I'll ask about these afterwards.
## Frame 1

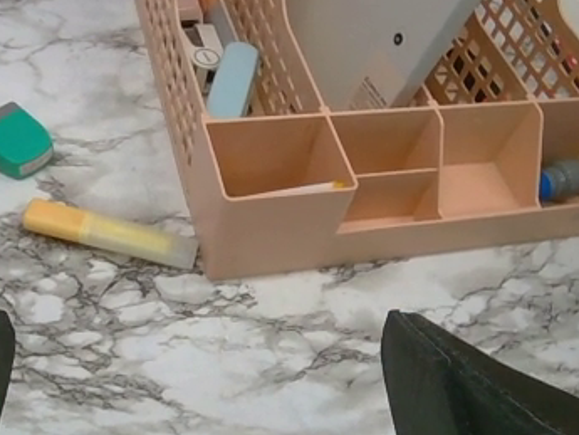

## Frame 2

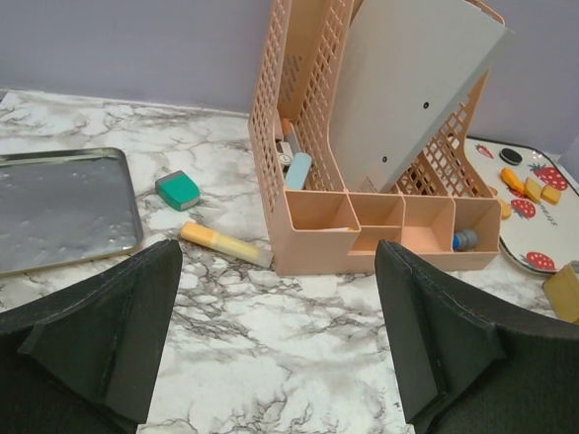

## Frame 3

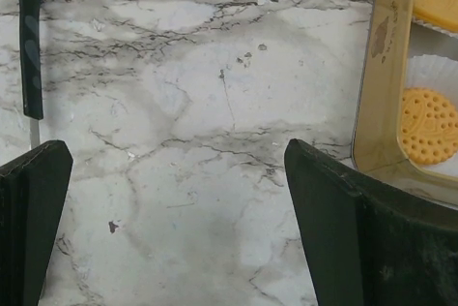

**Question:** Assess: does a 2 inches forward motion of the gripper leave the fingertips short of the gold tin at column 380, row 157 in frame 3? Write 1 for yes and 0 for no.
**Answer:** 0

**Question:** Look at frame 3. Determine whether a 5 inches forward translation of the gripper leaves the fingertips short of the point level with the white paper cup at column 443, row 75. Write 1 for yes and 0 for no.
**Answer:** 0

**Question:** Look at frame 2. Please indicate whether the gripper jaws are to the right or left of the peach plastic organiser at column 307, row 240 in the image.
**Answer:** Left

